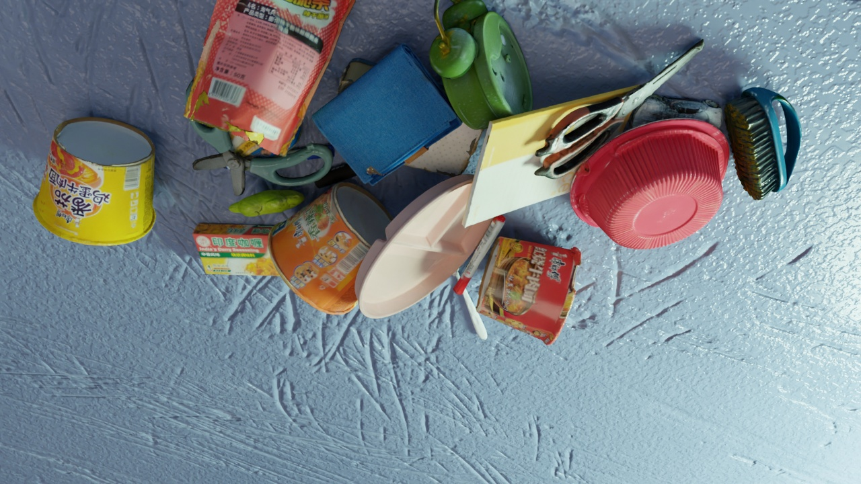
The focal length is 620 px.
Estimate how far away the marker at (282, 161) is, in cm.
78.3
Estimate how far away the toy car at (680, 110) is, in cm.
70.7
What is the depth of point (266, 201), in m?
0.775
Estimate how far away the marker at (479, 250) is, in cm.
85.3
